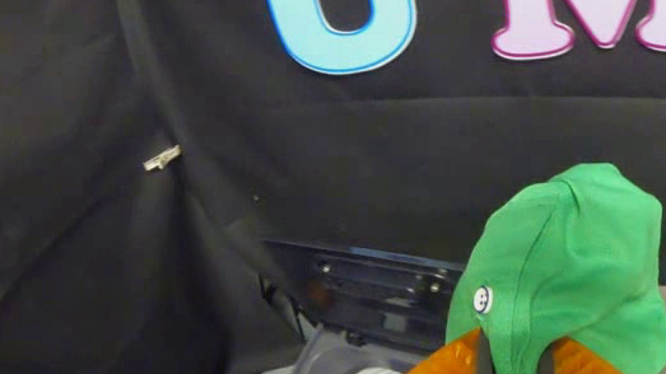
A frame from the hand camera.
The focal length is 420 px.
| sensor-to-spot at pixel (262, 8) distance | 0.714 m |
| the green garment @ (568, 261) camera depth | 0.118 m |
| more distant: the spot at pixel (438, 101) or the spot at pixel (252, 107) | the spot at pixel (252, 107) |
